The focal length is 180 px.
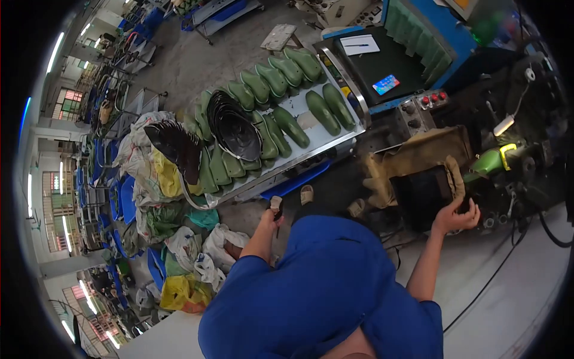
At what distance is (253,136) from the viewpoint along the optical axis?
0.713m

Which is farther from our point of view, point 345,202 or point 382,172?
point 345,202

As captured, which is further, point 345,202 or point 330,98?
point 345,202

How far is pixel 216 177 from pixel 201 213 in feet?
3.651

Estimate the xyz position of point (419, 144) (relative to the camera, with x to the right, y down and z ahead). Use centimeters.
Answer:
(52.3, -16.2, 67.5)

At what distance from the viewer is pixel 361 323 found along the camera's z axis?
7.19 inches

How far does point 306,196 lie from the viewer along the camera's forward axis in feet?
5.059

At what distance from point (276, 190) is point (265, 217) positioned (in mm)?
576

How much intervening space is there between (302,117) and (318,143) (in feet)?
0.510

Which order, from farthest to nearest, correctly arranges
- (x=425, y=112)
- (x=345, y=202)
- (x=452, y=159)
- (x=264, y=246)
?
(x=345, y=202)
(x=425, y=112)
(x=264, y=246)
(x=452, y=159)

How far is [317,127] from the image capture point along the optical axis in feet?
2.697

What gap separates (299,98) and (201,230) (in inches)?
63.36

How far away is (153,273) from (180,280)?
1328 mm

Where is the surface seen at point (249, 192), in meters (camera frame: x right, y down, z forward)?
(-0.336, 0.072, 1.198)

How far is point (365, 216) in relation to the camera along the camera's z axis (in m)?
1.460

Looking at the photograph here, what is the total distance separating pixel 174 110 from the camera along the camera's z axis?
1.980 metres

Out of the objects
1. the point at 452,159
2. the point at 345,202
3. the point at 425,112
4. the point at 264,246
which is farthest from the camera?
the point at 345,202

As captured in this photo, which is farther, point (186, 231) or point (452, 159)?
point (186, 231)

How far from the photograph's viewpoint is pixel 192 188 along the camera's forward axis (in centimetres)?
150.1

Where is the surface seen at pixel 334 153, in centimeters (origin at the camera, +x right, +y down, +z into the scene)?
(20.3, -16.5, 107.0)

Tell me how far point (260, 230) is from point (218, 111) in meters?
0.511

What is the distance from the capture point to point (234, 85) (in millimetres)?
789

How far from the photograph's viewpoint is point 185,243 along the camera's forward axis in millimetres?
1563
